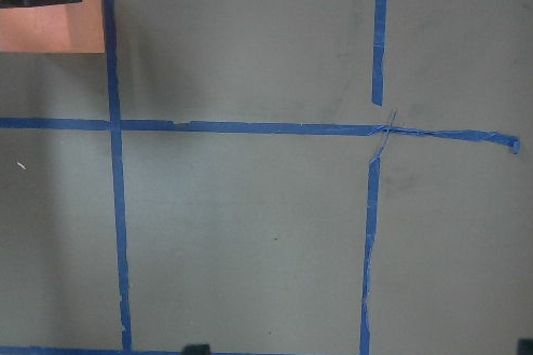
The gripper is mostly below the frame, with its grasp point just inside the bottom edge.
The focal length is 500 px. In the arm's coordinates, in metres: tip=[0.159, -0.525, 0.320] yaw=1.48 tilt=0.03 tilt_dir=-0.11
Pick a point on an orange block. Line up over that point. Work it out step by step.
Orange block: at (60, 28)
Spot straight below the gripper: (339, 188)
Offset right in the picture ≈ -0.219 m
Offset up in the picture ≈ 0.144 m
Picture right, in the arm's axes = (cos(yaw), sin(yaw)) = (cos(1.48), sin(1.48)) = (0.091, 0.996)
Picture up, in the arm's axes = (-sin(yaw), cos(yaw)) = (-0.996, 0.091)
Move = offset right × picture right + offset up × picture up = -0.219 × (0.091, 0.996) + 0.144 × (-0.996, 0.091) = (-0.163, -0.205) m
Target = tip + move = (0.159, -0.525) + (-0.163, -0.205) = (-0.004, -0.730) m
Length of the move = √((-0.163)² + (-0.205)²) = 0.262 m
Lined up before the move (within 0.02 m)? 0.262 ≥ 0.02, so no
